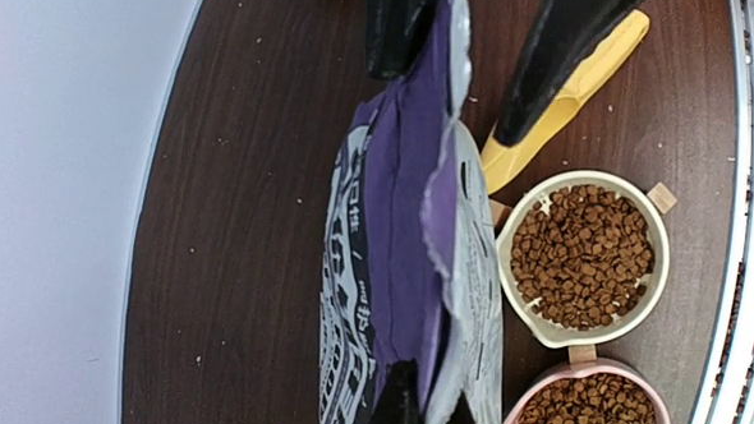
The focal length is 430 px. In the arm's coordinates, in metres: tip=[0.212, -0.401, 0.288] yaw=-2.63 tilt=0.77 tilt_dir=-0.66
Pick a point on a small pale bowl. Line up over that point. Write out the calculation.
Small pale bowl: pixel (603, 365)
Going straight down, the gripper lands at: (532, 306)
Gap right in the image ≈ 0.055 m
Gap up in the image ≈ -0.043 m
Image right, in the arm's axes = (cos(yaw), sin(yaw)) = (cos(-2.63), sin(-2.63)) = (-0.872, -0.490)
Image up, in the arm's axes = (-sin(yaw), cos(yaw)) = (0.490, -0.872)
Move = gap right * image right + gap up * image up = 0.055 * (-0.872, -0.490) + (-0.043) * (0.490, -0.872) = (-0.069, 0.011) m
Goal = tip + move = (0.212, -0.401) + (-0.069, 0.011) = (0.143, -0.390) m
Length of the move = sqrt((-0.069)^2 + 0.011^2) = 0.070 m
Lined up already (within 0.02 m)? 0.070 >= 0.02, so no
